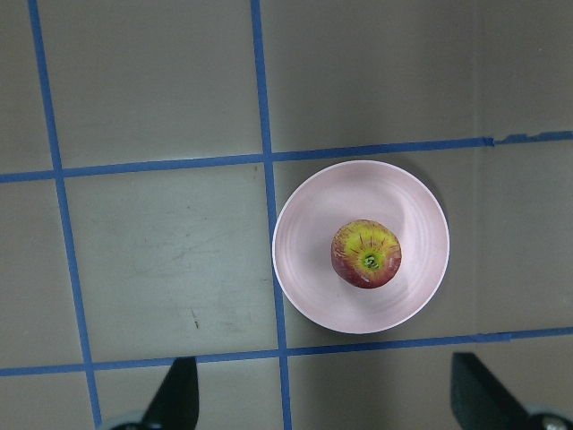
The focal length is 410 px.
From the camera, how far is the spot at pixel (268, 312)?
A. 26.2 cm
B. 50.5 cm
B. 50.5 cm
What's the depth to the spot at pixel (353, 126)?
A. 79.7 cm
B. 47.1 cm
B. 47.1 cm
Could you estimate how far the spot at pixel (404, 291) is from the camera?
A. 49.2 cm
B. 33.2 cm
A. 49.2 cm
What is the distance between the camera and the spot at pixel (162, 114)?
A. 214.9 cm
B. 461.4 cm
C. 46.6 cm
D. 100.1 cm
C. 46.6 cm
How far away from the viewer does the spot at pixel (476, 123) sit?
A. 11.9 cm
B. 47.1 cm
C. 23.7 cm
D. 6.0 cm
B. 47.1 cm
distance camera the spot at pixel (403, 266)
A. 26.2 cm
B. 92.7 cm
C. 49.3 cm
C. 49.3 cm
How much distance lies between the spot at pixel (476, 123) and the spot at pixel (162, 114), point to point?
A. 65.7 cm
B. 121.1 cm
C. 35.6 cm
C. 35.6 cm
